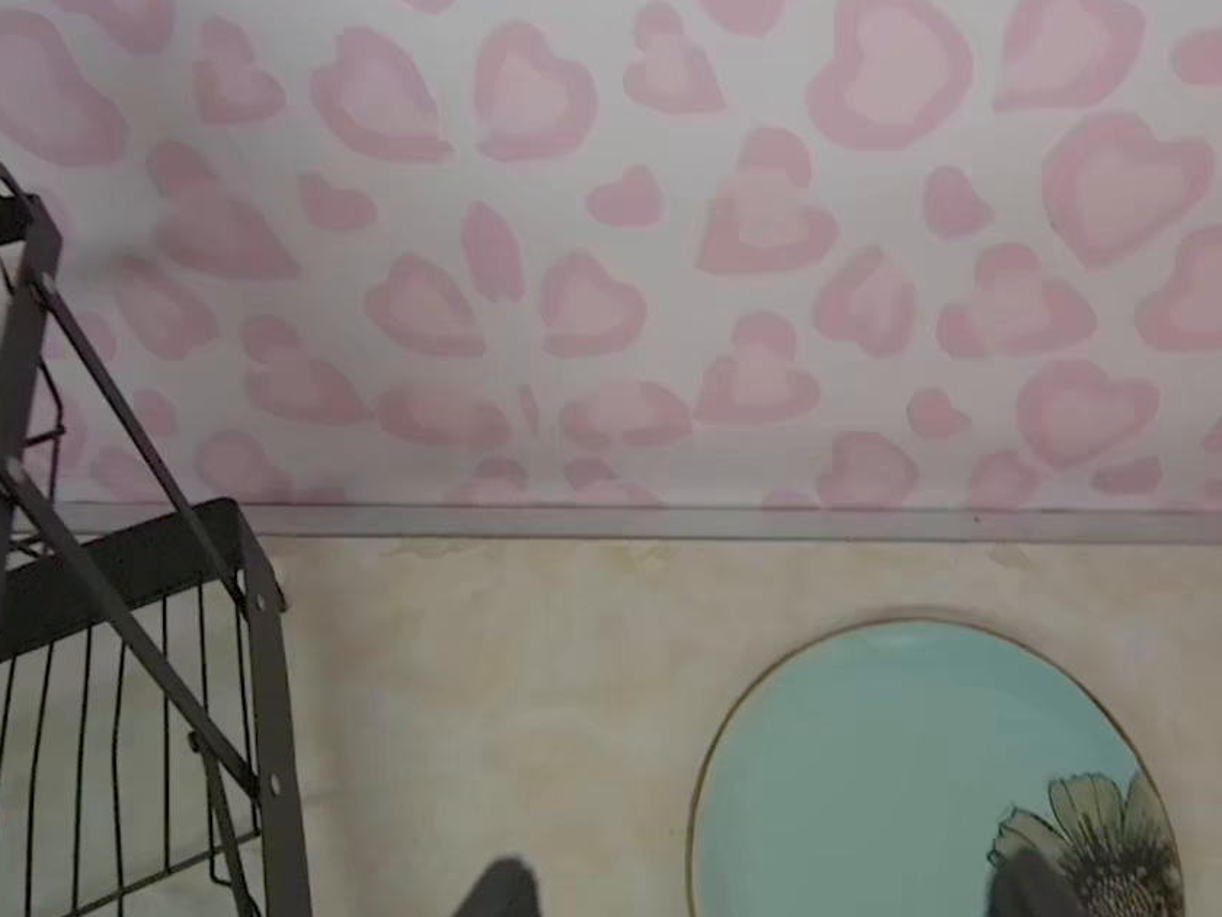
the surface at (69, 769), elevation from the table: 0.8 inches
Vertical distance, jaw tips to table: 13.0 inches
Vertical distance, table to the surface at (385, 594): 0.0 inches
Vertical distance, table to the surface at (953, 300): 5.1 inches
